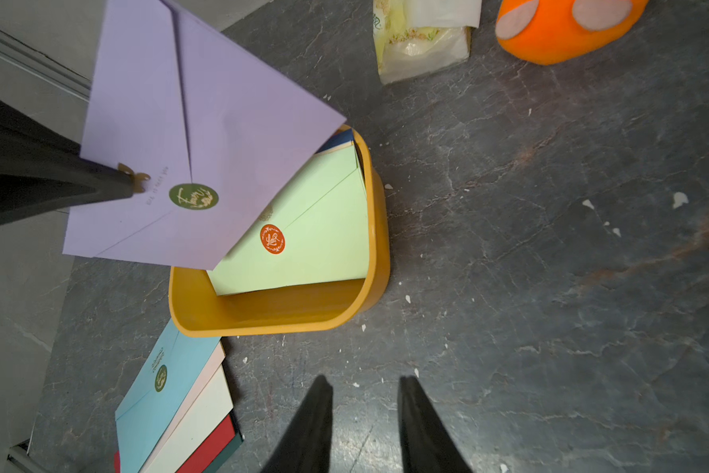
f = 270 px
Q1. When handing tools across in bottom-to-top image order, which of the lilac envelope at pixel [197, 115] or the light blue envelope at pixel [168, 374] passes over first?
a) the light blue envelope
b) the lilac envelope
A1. a)

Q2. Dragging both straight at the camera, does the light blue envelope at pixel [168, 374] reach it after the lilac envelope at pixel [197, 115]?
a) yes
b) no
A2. a)

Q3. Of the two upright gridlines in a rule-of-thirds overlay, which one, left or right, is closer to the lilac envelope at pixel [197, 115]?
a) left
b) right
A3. a)

